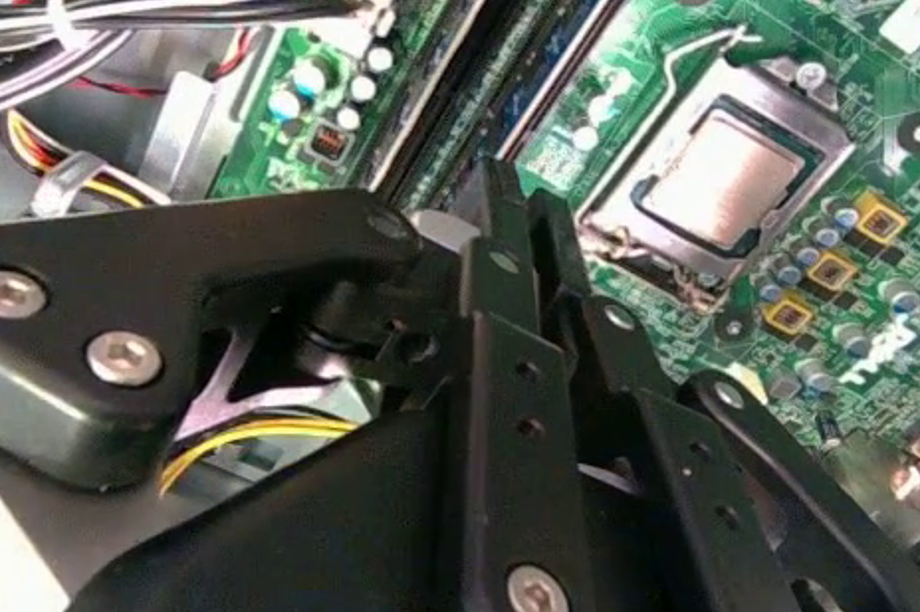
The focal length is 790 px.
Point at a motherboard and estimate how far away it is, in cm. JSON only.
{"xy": [788, 60], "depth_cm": 19.2}
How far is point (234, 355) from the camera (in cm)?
10.0
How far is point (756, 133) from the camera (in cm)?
20.0
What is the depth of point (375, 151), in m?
0.199
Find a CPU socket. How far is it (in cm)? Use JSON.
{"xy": [730, 159], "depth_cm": 20.4}
